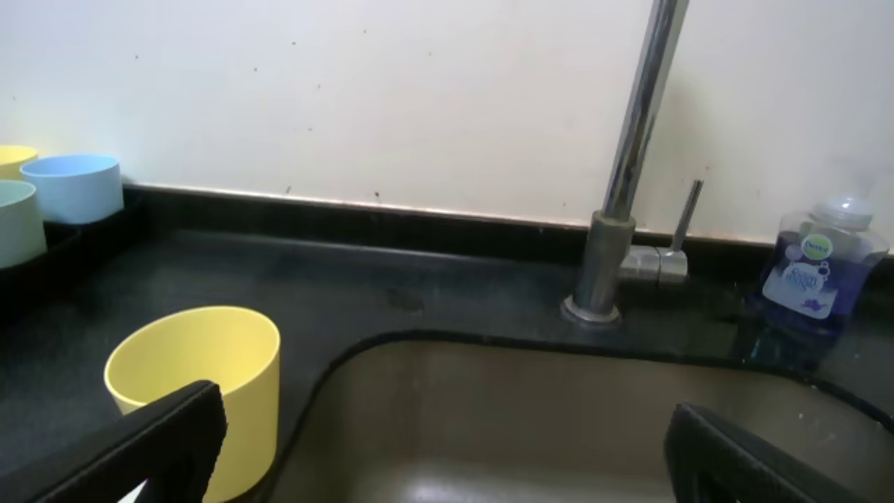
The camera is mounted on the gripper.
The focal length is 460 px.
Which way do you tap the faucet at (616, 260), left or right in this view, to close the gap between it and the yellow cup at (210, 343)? left
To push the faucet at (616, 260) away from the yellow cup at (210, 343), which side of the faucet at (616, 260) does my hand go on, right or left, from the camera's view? left
